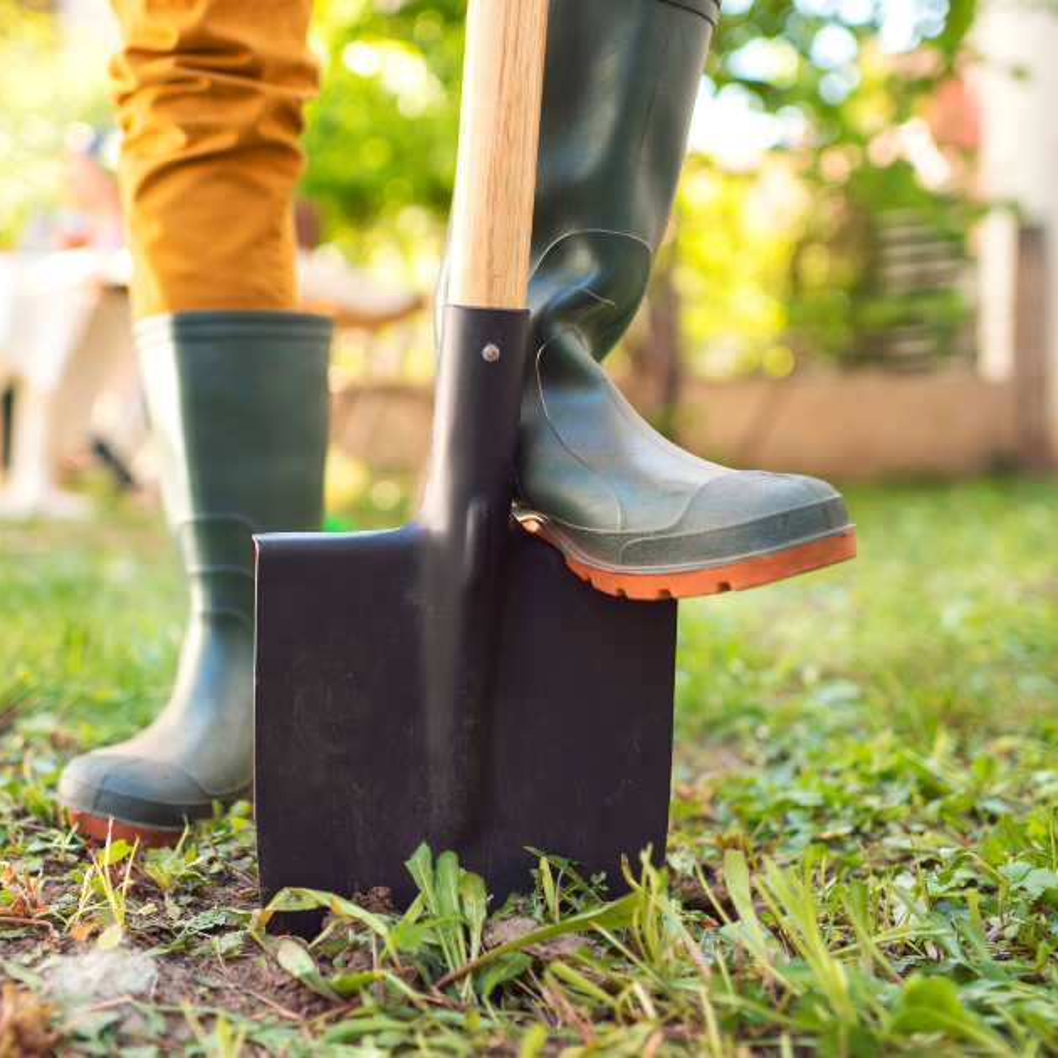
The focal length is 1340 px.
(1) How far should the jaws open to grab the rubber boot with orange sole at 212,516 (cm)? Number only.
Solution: 9.4
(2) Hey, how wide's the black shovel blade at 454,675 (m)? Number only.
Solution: 0.225
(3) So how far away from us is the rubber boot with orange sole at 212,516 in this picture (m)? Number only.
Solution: 0.896
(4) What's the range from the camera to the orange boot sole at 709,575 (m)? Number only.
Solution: 0.671
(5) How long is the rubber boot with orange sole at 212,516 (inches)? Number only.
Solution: 14.3
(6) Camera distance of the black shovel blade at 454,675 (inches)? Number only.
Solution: 28.8
